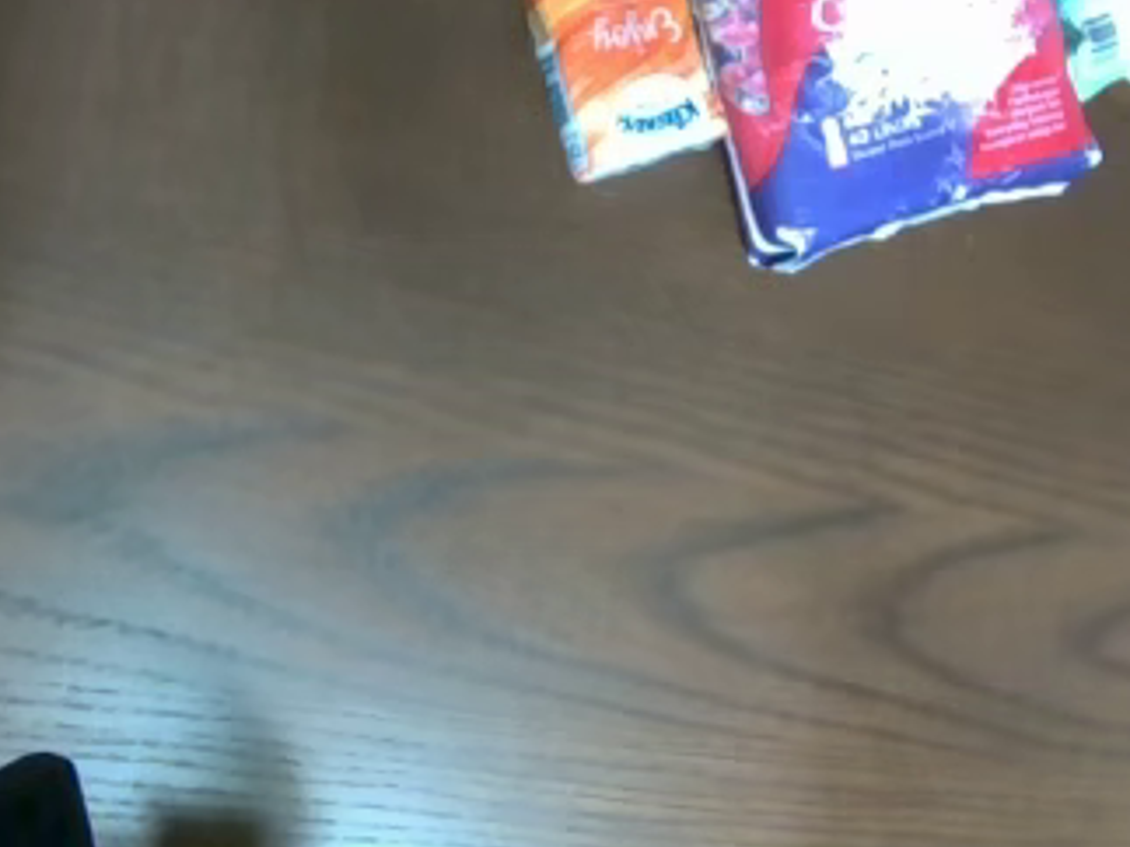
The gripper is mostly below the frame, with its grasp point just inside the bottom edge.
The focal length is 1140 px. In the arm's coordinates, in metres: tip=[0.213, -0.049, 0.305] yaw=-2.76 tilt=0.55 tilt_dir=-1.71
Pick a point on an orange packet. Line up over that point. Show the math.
Orange packet: pixel (610, 1)
Spot straight below the gripper: (367, 523)
Error right in the image: about 0.076 m
Error up in the image: about 0.179 m
Image right, in the arm's axes = (cos(yaw), sin(yaw)) = (cos(-2.76), sin(-2.76)) = (-0.928, -0.372)
Image up, in the arm's axes = (-sin(yaw), cos(yaw)) = (0.372, -0.928)
Move = error right * image right + error up * image up = 0.076 * (-0.928, -0.372) + 0.179 * (0.372, -0.928) = (-0.004, -0.194) m
Target = tip + move = (0.213, -0.049) + (-0.004, -0.194) = (0.209, -0.243) m
Length of the move = sqrt((-0.004)^2 + (-0.194)^2) = 0.194 m
Lined up already (within 0.02 m)? 0.194 >= 0.02, so no
